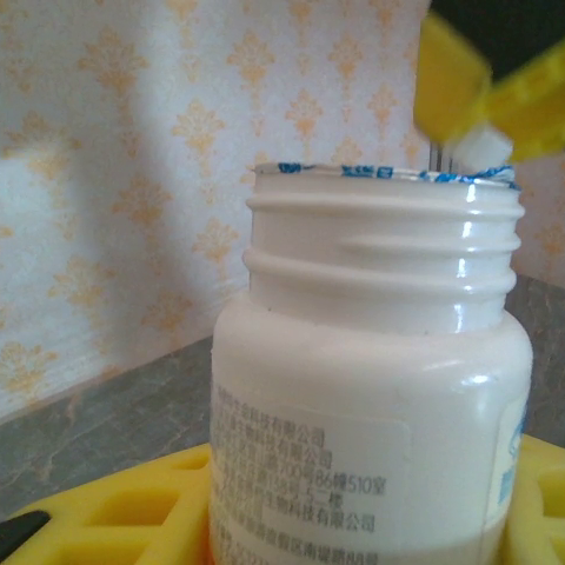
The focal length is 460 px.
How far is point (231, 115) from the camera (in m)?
0.493
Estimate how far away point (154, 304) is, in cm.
49.4
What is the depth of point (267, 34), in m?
0.494
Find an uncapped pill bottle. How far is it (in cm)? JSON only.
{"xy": [373, 390], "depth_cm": 4.7}
